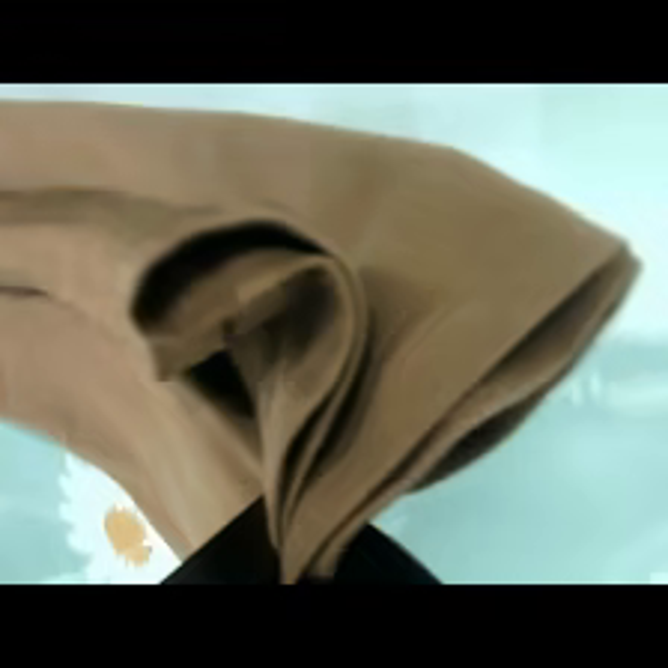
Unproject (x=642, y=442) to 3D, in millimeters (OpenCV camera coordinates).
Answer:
(120, 24, 233)

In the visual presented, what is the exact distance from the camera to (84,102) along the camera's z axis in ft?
1.052

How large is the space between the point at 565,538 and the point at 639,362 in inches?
2.99

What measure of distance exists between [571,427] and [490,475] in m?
0.038

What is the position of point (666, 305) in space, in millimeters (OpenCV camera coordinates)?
(117, -20, 214)

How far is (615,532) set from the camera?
0.818 feet

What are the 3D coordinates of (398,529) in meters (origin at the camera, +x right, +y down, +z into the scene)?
(0.047, 0.069, 0.298)

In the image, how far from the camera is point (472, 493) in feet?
0.899

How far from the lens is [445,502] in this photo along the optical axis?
282mm

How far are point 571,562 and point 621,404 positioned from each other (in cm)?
6.9

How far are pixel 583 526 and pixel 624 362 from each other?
0.067 meters

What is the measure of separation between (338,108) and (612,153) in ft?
0.317

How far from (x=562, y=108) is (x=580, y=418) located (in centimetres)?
10.4

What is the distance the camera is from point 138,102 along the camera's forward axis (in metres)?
0.302

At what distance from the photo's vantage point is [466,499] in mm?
276

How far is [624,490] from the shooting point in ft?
0.795

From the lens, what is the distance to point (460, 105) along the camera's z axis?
0.227 meters

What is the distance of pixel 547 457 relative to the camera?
9.99 inches
